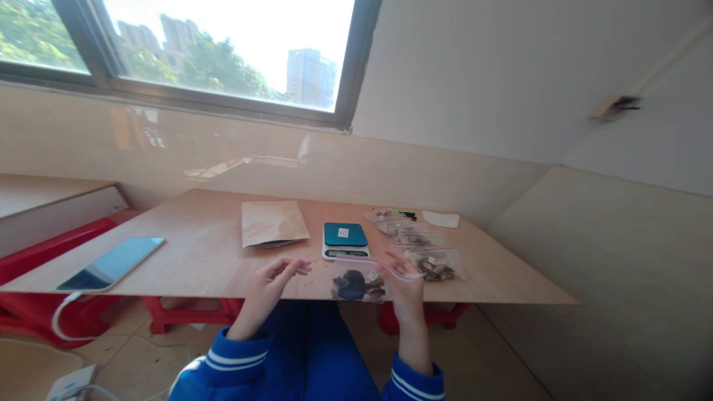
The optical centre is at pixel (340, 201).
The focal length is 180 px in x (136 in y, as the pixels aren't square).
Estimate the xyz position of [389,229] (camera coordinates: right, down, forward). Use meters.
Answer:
(0.169, 0.126, 0.611)

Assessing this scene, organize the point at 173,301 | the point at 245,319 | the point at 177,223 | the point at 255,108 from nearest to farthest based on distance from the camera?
the point at 245,319 < the point at 177,223 < the point at 255,108 < the point at 173,301

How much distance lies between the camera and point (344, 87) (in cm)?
55.6

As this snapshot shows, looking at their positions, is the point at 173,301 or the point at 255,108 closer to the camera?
the point at 255,108

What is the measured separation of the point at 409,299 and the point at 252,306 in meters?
0.225

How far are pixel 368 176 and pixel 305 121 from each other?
352mm

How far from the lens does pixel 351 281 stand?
11.96 inches

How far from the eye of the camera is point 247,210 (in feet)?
1.841

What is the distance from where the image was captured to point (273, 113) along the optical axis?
604 millimetres

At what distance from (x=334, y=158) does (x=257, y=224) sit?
0.587m

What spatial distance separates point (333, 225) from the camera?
1.934 feet

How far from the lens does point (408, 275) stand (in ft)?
0.942

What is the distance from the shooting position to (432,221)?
2.496ft

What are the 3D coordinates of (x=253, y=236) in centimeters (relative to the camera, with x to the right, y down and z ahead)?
(-23.3, 12.5, 47.7)

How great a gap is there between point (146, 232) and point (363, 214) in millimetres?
647

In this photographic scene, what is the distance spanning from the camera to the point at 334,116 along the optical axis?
605 mm

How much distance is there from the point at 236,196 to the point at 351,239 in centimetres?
47.0

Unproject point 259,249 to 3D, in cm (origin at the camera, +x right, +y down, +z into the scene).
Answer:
(-21.7, 16.9, 47.7)

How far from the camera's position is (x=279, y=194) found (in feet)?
2.309

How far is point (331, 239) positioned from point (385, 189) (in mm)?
394

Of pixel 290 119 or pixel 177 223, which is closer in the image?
pixel 177 223

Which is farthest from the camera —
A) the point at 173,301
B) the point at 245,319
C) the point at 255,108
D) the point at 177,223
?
the point at 173,301
